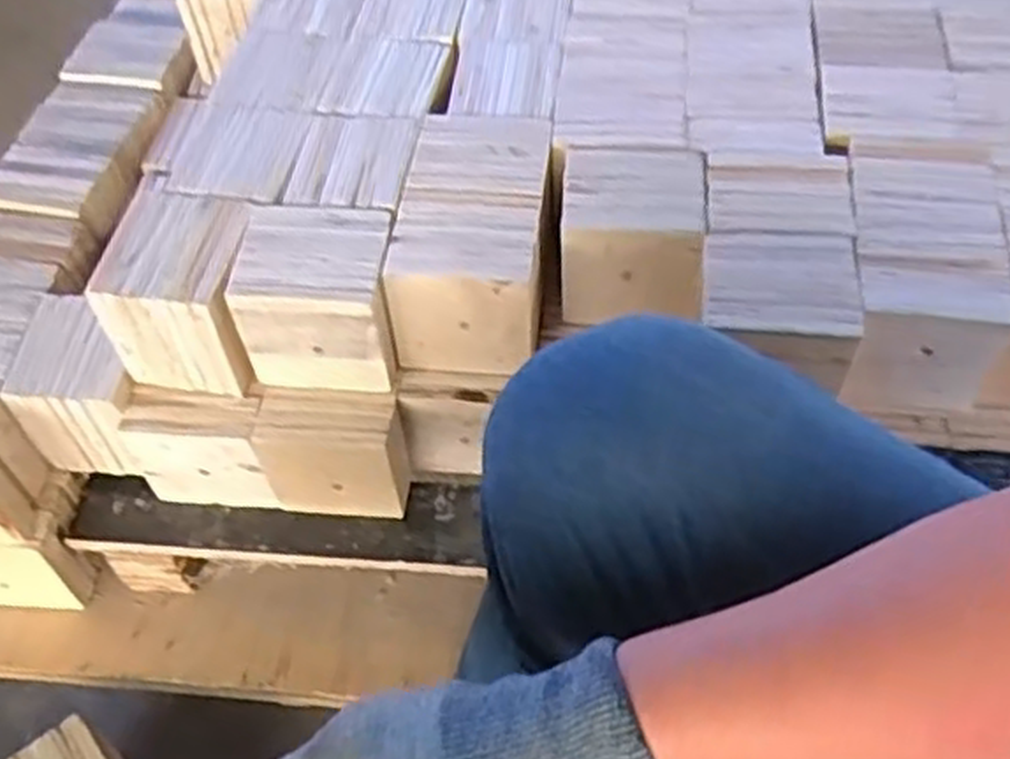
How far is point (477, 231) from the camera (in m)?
0.650
